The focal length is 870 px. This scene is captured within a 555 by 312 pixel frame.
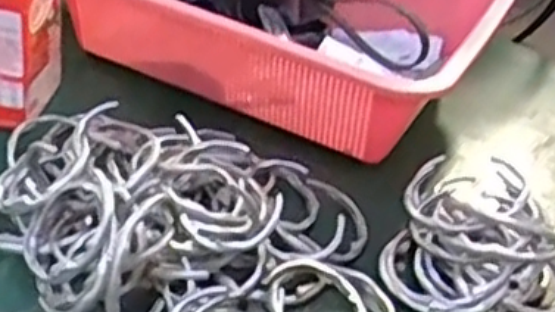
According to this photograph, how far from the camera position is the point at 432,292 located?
1.541 feet

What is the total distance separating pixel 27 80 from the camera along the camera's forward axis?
0.523 meters

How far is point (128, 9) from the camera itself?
0.563 meters

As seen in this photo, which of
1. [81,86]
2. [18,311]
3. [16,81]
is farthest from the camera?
[81,86]

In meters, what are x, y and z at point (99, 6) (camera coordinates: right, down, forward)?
(-0.119, -0.100, 0.575)

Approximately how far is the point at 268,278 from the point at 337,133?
13.7cm

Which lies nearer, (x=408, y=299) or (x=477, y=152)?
(x=408, y=299)

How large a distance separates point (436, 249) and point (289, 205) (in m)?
0.096

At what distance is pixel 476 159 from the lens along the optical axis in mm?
593

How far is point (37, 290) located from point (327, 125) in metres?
0.209

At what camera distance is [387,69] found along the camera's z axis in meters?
0.627

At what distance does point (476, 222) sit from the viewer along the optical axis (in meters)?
0.472

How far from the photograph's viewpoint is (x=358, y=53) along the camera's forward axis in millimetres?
626

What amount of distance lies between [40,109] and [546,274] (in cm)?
32.5

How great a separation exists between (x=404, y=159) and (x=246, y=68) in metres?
0.119

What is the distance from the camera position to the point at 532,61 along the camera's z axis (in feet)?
2.368

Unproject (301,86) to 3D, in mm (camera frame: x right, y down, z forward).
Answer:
(14, -43, 533)

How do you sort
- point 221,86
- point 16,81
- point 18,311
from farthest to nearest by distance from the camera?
point 221,86 → point 16,81 → point 18,311

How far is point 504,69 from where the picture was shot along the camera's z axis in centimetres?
70.2

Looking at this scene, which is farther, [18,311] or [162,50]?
[162,50]

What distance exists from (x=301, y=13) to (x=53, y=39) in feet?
0.589

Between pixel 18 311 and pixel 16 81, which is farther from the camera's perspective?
pixel 16 81

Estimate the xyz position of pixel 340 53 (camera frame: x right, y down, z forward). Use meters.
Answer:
(0.046, -0.074, 0.631)
